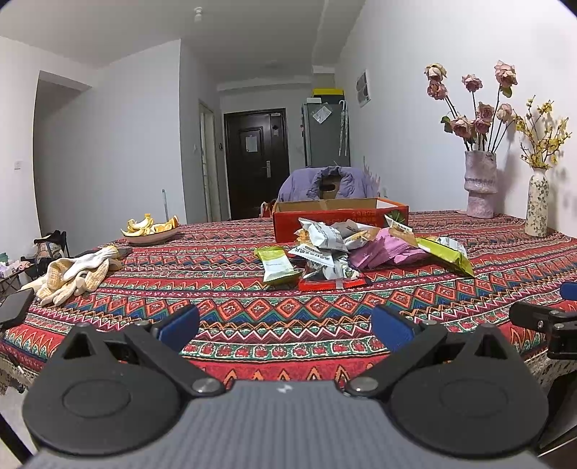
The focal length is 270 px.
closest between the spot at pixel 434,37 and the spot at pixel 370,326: the spot at pixel 370,326
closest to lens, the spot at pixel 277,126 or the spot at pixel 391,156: the spot at pixel 391,156
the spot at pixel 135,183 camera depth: 2.8 m
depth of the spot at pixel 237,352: 0.2 m
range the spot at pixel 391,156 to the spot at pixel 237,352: 2.0 m
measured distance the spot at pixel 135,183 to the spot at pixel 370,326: 3.2 m
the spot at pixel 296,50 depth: 3.1 m
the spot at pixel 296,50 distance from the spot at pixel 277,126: 1.7 m
